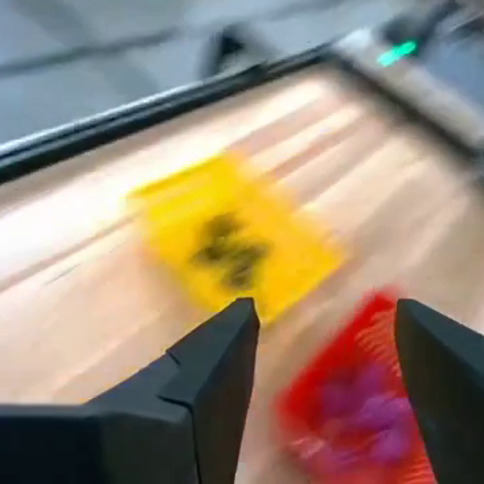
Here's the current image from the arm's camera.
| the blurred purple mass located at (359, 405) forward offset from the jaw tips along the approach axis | 7.4 in |
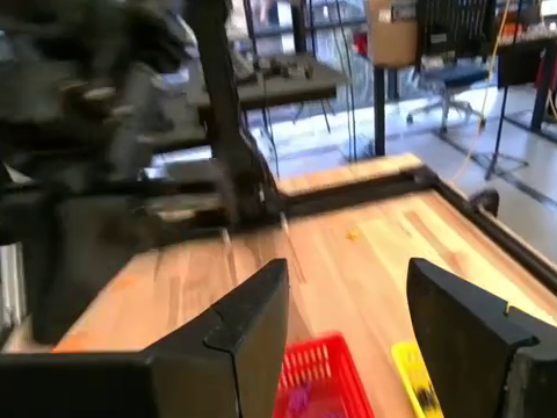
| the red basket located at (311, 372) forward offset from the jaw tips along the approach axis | 8.9 in |
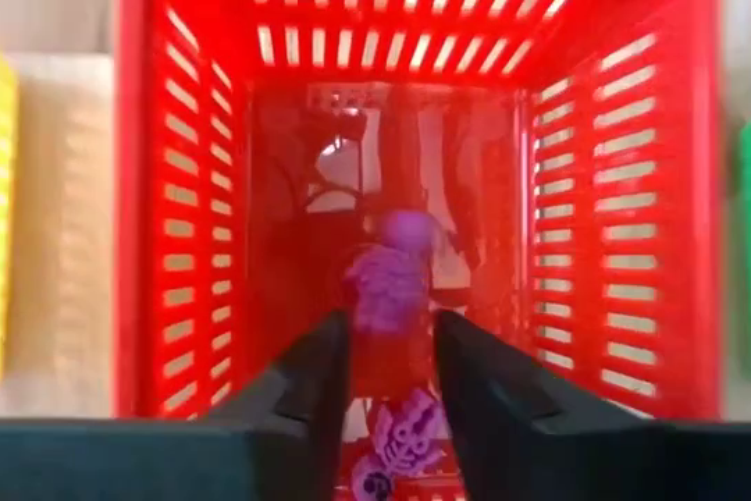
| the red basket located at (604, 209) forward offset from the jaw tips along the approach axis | 0.5 in |
